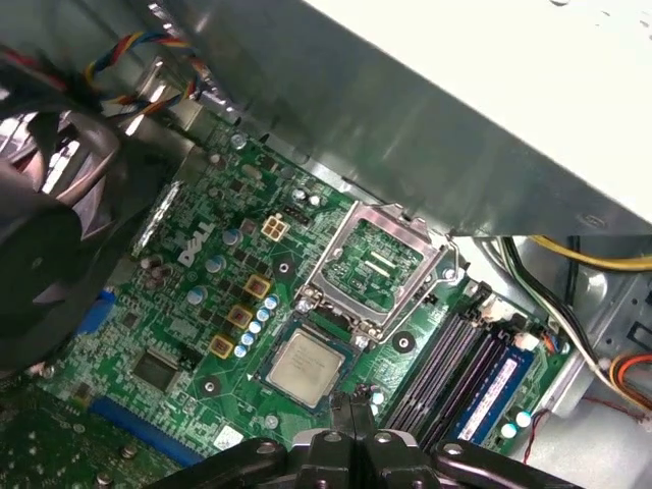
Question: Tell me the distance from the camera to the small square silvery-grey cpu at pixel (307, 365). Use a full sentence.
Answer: The small square silvery-grey cpu at pixel (307, 365) is at a depth of 21.1 cm.

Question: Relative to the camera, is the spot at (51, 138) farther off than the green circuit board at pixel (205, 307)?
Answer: no

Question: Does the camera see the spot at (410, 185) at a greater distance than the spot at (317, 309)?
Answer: no

